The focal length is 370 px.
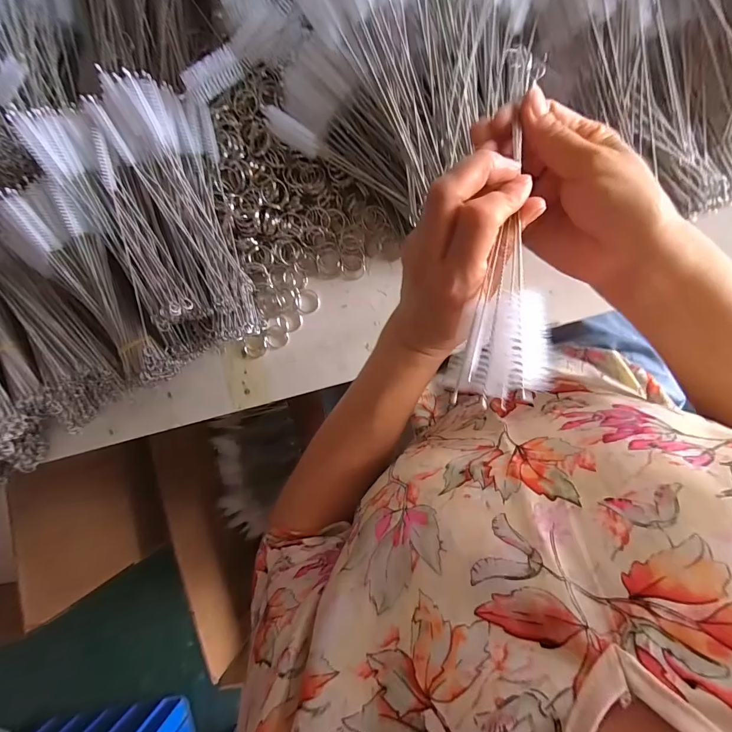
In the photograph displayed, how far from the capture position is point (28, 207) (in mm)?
323

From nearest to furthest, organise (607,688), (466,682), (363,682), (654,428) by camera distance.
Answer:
(607,688), (466,682), (363,682), (654,428)

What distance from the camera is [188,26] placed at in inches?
14.53

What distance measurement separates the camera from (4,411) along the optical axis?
363mm

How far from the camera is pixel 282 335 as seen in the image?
0.388 meters

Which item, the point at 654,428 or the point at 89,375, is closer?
the point at 654,428

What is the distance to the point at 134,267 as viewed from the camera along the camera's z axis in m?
0.344

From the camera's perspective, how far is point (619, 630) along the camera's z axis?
126 millimetres

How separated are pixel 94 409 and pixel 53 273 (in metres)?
0.143

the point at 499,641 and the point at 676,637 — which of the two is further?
the point at 499,641

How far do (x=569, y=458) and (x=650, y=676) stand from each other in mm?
93

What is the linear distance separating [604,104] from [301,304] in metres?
0.319

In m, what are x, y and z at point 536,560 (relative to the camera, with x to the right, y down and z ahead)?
(0.072, 0.082, 0.155)

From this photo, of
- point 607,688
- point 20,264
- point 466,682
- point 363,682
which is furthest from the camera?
point 20,264

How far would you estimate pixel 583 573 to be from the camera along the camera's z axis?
0.147 m

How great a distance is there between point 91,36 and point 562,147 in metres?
0.464

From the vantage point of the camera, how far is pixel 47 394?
376mm

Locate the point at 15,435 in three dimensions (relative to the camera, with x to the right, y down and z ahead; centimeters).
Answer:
(-34.8, 6.9, 36.3)

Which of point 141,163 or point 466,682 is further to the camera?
point 141,163

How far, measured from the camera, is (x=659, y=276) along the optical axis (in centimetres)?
20.6

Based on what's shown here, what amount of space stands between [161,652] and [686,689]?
2.235 meters

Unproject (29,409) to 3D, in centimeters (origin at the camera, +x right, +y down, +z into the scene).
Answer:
(-34.3, 4.5, 37.4)

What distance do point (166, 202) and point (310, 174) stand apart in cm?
13.7
